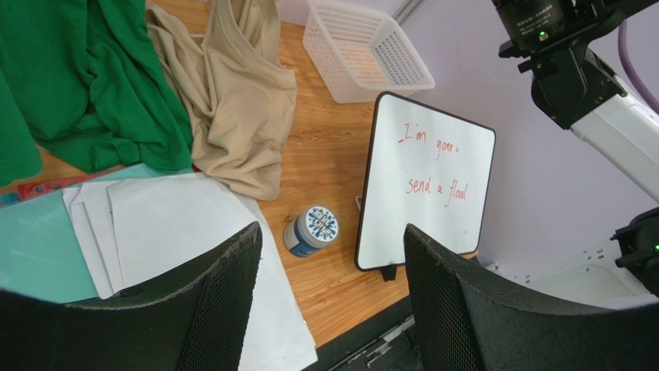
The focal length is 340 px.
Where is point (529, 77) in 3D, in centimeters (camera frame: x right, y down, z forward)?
(44.8, -25.6, 75.9)

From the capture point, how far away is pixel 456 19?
2.838 ft

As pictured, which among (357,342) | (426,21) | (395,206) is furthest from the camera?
(426,21)

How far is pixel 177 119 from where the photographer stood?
0.469 m

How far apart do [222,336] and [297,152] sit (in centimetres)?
56.5

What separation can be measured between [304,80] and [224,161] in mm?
374

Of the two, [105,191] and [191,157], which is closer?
[105,191]

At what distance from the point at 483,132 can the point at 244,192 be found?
546 millimetres

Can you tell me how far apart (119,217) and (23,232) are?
0.083 metres

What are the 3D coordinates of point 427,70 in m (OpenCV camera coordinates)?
(0.258, -0.325, 0.920)

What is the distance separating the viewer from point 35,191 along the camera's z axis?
0.350 m

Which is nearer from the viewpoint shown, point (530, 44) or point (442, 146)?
point (530, 44)

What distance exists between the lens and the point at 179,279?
85 millimetres

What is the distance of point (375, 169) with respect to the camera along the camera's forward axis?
54.3cm

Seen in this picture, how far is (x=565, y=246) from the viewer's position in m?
0.756

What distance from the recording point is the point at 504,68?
0.794 metres

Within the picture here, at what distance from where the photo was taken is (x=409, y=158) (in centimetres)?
59.4

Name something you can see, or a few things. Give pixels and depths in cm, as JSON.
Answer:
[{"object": "small round patterned tin", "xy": [311, 230], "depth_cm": 49.5}]
